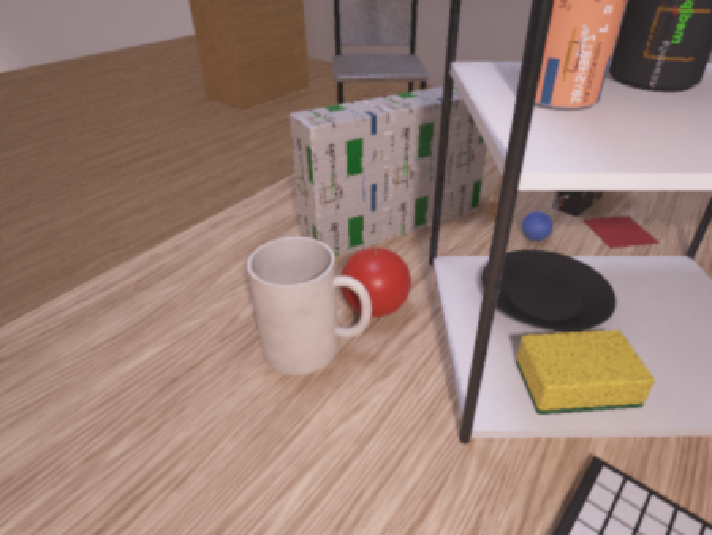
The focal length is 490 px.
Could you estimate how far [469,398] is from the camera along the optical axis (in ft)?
1.330

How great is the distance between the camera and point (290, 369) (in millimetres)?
507

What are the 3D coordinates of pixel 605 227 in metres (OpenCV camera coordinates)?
(0.378, -0.061, 0.725)

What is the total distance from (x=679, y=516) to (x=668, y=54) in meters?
0.369

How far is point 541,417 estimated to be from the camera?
0.447 metres

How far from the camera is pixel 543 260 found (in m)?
0.620

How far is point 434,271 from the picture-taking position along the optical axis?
643 millimetres

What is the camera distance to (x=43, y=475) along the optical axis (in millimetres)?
430

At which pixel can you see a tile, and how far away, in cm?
(621,231), 71.3 cm

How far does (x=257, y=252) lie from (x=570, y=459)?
13.51 inches

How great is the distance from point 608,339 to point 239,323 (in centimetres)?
39.3

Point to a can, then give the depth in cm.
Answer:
[586,15], 33.4 cm

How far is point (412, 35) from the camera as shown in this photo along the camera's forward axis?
2432 mm

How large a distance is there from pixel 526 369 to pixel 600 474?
0.108m

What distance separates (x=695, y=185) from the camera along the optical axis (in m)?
0.291

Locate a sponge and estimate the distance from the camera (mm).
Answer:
(583, 372), 438 mm

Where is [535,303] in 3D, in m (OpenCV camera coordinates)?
(0.211, 0.042, 0.569)
